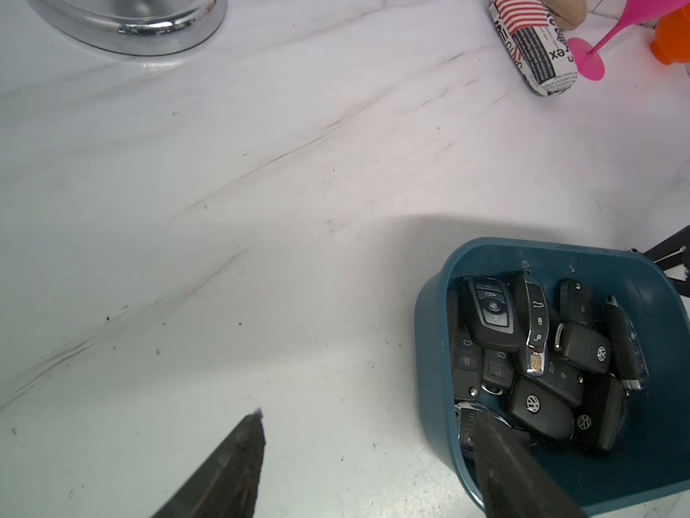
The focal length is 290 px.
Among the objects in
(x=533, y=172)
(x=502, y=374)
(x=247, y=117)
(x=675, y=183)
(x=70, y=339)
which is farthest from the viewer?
(x=675, y=183)

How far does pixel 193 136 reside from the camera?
235 millimetres

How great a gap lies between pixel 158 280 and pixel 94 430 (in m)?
0.085

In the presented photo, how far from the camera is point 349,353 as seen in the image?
0.221 metres

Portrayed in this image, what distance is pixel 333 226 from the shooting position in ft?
0.804

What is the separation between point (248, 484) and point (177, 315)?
14.4cm

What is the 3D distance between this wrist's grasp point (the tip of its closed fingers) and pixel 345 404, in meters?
0.125

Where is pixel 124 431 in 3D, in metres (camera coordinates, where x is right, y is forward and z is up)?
(-0.128, 0.176, -0.094)

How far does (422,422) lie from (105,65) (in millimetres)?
351

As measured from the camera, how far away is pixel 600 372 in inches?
9.54

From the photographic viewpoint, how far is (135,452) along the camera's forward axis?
0.174 metres

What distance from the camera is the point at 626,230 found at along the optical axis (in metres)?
0.345

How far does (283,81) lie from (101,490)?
0.302 m

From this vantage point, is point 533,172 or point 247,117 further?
point 533,172

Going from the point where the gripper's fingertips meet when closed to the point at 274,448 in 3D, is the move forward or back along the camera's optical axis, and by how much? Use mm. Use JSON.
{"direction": "forward", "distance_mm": 97}

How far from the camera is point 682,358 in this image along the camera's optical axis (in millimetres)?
231

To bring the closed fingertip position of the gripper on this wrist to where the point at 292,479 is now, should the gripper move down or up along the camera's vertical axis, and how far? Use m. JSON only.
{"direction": "down", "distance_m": 0.083}

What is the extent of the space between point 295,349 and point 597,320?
0.291m

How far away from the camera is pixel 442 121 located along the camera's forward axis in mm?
310

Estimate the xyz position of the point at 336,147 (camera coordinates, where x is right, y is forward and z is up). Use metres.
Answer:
(-0.007, 0.267, 0.096)

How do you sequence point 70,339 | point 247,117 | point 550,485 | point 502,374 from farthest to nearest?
point 247,117
point 502,374
point 70,339
point 550,485

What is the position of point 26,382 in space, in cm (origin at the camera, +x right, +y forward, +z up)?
(-17.8, 17.2, -6.5)

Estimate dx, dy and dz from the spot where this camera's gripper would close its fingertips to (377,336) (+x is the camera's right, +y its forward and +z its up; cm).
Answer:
(2.2, 13.5, -0.7)

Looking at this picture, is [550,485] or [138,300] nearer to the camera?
[550,485]

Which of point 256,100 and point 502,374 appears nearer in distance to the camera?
point 502,374

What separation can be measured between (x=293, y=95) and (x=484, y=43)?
0.897 ft

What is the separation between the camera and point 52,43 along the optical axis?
22.6cm
